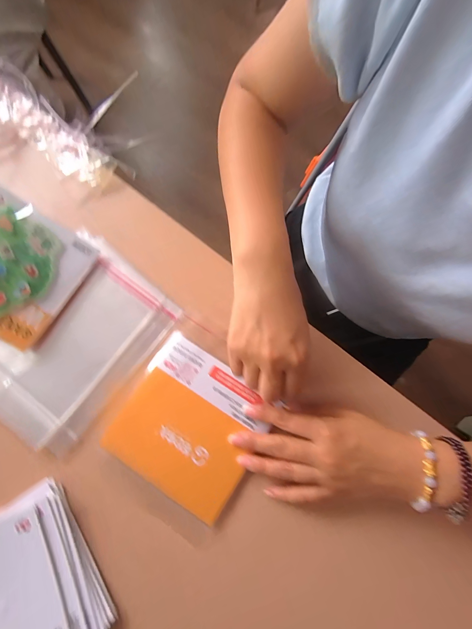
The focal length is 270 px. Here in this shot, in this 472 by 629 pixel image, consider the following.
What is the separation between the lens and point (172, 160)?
1.15 metres

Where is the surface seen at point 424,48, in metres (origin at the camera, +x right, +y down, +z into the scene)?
(0.106, -0.150, 0.160)

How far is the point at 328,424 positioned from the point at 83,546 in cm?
26.5

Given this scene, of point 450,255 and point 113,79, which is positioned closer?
point 450,255

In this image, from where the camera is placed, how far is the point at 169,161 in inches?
45.28

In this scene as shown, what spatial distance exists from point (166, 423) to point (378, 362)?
15.71 inches

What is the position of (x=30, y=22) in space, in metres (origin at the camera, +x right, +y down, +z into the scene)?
(-0.621, -0.879, 0.805)

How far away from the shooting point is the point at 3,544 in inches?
10.10

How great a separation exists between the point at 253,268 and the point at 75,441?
252 millimetres

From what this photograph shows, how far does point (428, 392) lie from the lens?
1.08m

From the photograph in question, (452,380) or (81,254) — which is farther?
(452,380)

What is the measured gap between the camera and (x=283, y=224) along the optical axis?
0.25 metres

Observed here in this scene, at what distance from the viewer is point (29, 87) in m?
0.35

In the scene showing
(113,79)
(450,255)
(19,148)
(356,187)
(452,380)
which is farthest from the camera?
(113,79)

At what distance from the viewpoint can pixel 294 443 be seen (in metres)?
0.25

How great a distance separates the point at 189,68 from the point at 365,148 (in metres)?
1.65

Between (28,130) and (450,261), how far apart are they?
1.609 feet

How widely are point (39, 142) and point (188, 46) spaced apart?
1.69 metres

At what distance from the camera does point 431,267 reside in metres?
0.23

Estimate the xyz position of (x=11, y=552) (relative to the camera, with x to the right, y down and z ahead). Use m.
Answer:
(-0.220, 0.233, 0.255)

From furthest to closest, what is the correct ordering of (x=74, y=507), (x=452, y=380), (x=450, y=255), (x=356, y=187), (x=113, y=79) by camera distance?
(x=113, y=79), (x=452, y=380), (x=74, y=507), (x=356, y=187), (x=450, y=255)

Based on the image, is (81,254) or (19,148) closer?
(81,254)

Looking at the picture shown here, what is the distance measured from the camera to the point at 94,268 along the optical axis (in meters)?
0.30
